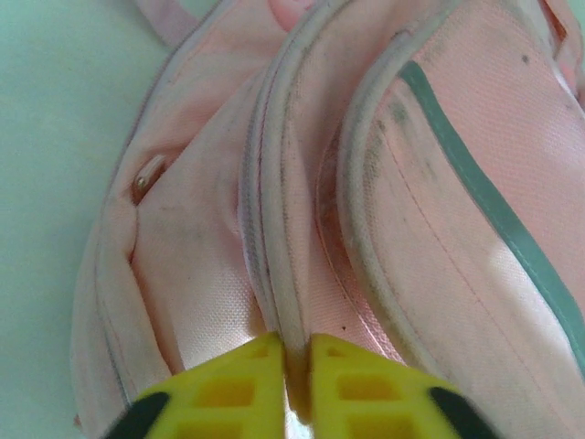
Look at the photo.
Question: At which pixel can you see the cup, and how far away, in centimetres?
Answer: No cup in view, so I can't say.

